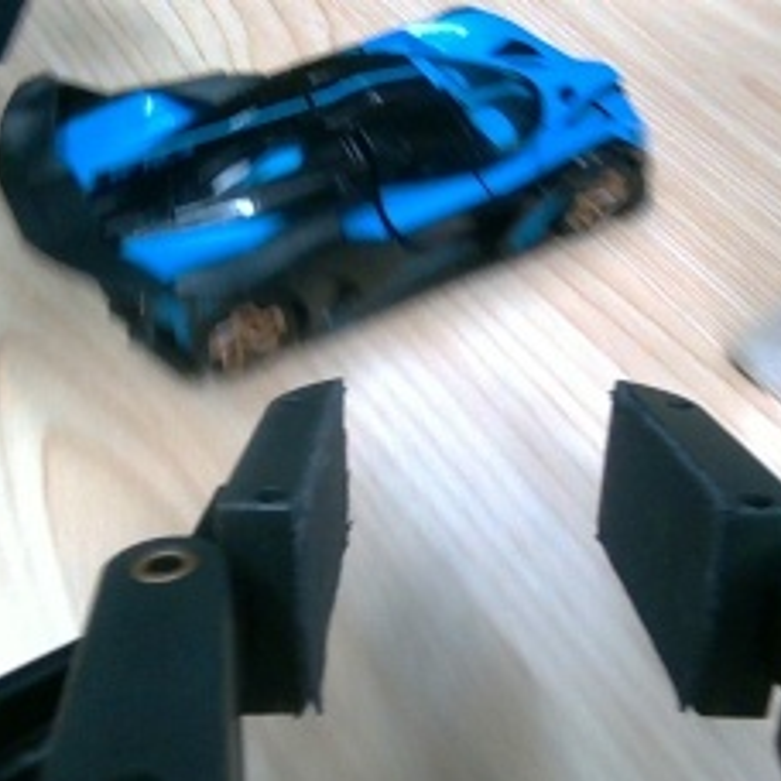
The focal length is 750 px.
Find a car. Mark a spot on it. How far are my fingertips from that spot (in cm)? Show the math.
Where the fingertips would meet: at (462, 454), depth ≈ 11.2 cm
Car: at (262, 200), depth ≈ 14.9 cm
Ahead = object depth - fingertip depth = 14.9 - 11.2 = 3.7 cm
Right of the fingertips ≈ -3.7 cm
Down from the fingertips ≈ -4.9 cm
Distance = √(ahead² + right² + down²) = √(3.7² + (-3.7)² + (-4.9)²) = 7.2 cm
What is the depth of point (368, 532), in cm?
14.0
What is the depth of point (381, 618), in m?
0.132
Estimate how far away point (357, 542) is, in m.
0.139
